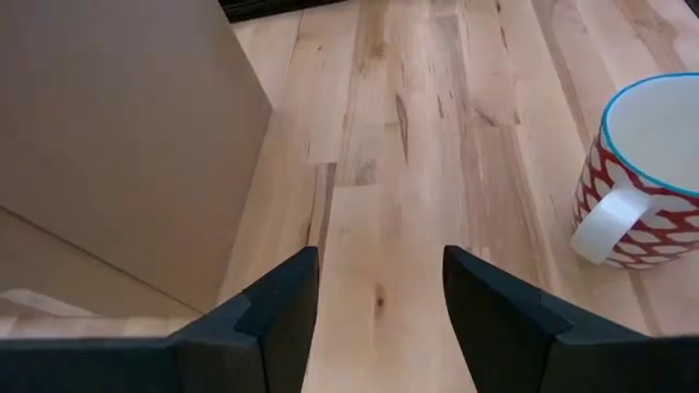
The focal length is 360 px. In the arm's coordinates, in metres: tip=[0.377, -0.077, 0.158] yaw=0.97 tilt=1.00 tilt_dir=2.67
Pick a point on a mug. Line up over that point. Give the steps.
Mug: at (637, 191)
Where the gripper would land: (417, 371)
Offset right in the picture: about 0.126 m
Offset up in the picture: about 0.063 m
Picture right, in the arm's axes = (cos(yaw), sin(yaw)) = (cos(0.97), sin(0.97)) = (0.565, 0.825)
Picture up, in the arm's axes = (-sin(yaw), cos(yaw)) = (-0.825, 0.565)
Move = offset right * picture right + offset up * picture up = 0.126 * (0.565, 0.825) + 0.063 * (-0.825, 0.565) = (0.019, 0.140) m
Goal = tip + move = (0.377, -0.077) + (0.019, 0.140) = (0.396, 0.063) m
Distance to move = sqrt(0.019^2 + 0.140^2) = 0.141 m
Lined up to begin with (within 0.02 m)? 0.141 >= 0.02, so no
